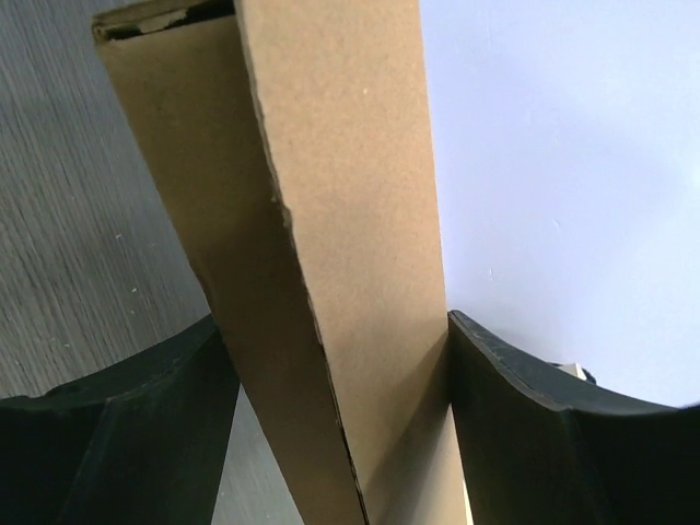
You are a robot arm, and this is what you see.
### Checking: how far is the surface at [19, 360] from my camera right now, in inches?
8.2 in

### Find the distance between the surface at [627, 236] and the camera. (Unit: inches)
24.7 in

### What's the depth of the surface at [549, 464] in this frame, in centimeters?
6.6 cm

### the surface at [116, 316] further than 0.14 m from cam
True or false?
true

